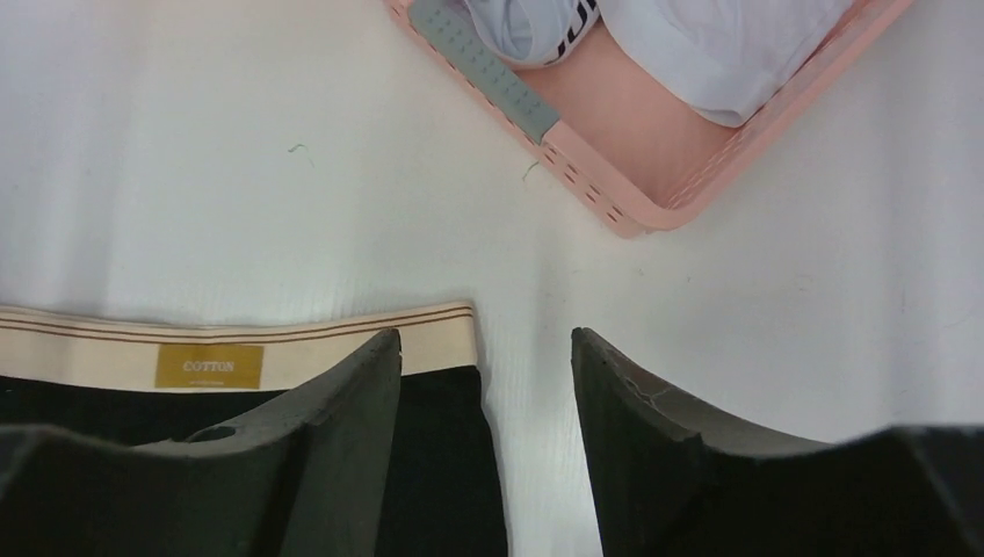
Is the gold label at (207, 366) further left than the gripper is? yep
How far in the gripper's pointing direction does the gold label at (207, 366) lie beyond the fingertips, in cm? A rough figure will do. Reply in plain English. Looking down the gripper's axis, the fingertips are behind the gold label at (207, 366) by 5 cm.
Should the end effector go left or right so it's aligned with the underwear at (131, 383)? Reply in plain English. To center on the underwear at (131, 383), the arm must translate left.
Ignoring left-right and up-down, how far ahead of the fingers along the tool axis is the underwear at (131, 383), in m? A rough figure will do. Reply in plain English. The underwear at (131, 383) lies ahead of the gripper tips, along the gripper axis, by 0.04 m.
